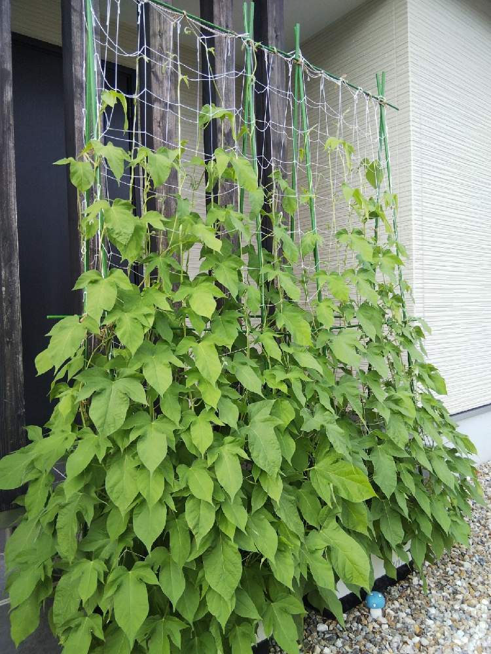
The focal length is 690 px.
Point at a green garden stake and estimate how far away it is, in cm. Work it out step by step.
Position in the image: (306, 154)
Opposite edges: (296, 25), (320, 299)
Span in the image = √((320 − 296)² + (299 − 25)²) = 275 px
Real span ≈ 93.0 cm
Depth = focal length × real span / span in the image = 690 × 93.0 / 275 = 233.3 cm
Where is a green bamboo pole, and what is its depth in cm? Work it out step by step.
Position in the image: (388, 171)
Opposite edges: (378, 74), (414, 393)
Span in the image = √((414 − 378)² + (393 − 74)²) = 321 px
Real span ≈ 124.0 cm
Depth = focal length × real span / span in the image = 690 × 124.0 / 321 = 266.5 cm
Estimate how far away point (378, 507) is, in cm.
227.6
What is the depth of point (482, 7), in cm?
360.9
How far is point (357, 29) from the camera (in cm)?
343.0
